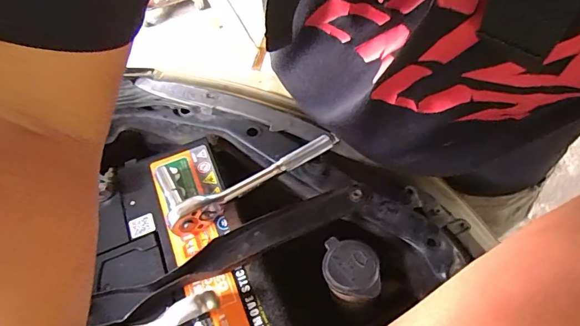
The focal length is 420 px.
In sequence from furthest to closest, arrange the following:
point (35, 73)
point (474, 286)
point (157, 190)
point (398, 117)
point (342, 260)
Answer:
point (157, 190)
point (342, 260)
point (398, 117)
point (474, 286)
point (35, 73)

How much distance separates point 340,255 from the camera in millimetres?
394

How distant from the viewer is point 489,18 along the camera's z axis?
18.3cm

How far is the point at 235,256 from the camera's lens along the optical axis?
39.6cm

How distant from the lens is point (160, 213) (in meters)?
0.437

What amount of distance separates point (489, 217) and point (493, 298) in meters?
0.431

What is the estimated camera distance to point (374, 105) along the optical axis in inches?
12.14

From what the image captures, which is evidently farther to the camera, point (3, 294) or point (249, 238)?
point (249, 238)

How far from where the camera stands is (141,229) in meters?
0.426

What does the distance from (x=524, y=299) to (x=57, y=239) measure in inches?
10.01

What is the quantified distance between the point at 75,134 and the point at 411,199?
36.0 centimetres

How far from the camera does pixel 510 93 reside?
0.234m

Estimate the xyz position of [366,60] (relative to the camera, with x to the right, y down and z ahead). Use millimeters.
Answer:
(58, -78, 316)

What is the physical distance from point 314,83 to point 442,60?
169 mm

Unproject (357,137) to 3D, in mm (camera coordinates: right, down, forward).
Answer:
(64, -24, 396)

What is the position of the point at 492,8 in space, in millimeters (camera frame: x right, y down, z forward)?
(86, -66, 177)

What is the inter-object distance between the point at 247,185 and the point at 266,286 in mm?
102

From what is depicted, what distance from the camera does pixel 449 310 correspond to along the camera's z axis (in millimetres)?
262

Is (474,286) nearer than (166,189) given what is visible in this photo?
Yes

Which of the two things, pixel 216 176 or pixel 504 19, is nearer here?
pixel 504 19

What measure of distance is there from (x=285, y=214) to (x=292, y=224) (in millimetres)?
13

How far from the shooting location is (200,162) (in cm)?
46.8

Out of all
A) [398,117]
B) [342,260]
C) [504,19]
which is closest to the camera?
[504,19]
